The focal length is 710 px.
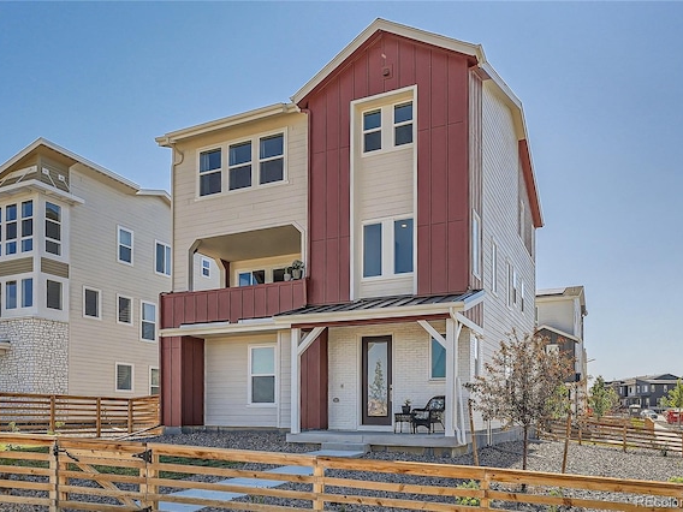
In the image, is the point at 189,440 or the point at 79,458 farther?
the point at 189,440

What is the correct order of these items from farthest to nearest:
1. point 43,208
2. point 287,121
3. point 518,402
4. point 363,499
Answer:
point 43,208 > point 287,121 > point 518,402 > point 363,499

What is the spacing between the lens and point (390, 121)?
1781cm

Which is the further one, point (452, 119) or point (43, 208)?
point (43, 208)

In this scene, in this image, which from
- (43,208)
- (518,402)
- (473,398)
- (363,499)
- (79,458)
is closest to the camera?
(363,499)

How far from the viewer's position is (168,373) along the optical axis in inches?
775

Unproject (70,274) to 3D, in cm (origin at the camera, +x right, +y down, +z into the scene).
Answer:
(-1010, 69, 2644)

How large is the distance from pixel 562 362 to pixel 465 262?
150 inches

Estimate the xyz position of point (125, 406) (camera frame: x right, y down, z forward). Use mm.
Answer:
(-7916, 5535, 26061)

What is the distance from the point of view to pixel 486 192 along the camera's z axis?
18227mm

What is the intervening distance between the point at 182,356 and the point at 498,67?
11.8 m

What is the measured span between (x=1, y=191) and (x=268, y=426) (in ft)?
46.7

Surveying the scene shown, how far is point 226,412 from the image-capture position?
19679mm

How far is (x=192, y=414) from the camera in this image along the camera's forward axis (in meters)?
19.6

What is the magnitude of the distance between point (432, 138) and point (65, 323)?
16.1m

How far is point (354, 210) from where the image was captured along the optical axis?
58.1 feet

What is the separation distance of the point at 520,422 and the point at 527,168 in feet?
52.3

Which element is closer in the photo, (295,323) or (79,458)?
(79,458)

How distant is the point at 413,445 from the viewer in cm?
1472

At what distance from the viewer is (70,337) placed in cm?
2607

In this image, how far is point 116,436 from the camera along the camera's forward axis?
70.2ft

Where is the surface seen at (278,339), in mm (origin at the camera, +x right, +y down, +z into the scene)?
(-1658, 2195, 18738)

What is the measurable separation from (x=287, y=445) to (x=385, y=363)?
2957mm
